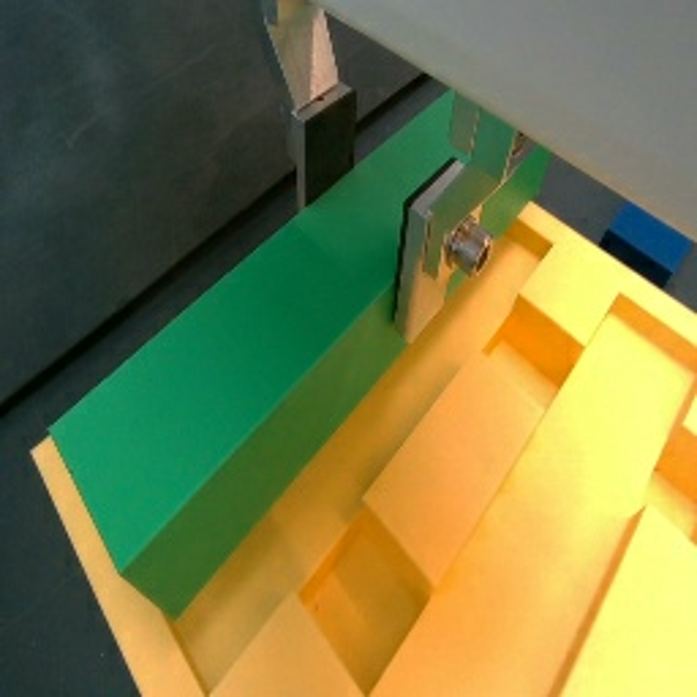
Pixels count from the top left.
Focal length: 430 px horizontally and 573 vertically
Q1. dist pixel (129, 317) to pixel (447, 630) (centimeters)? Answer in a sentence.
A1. The Euclidean distance from pixel (129, 317) to pixel (447, 630) measures 22.0 cm.

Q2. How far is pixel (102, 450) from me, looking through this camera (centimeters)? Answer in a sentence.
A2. Pixel (102, 450) is at a depth of 10.0 cm.

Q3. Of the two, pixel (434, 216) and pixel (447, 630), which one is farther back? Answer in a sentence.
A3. Comparing how far pixel (434, 216) and pixel (447, 630) are from the camera, the farther is pixel (447, 630).

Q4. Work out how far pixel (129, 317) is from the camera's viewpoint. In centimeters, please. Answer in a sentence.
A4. From where the picture was taken, pixel (129, 317) is about 25.9 cm away.

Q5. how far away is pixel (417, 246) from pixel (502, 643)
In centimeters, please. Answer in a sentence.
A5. A straight line from pixel (502, 643) to pixel (417, 246) would be 10.1 cm long.

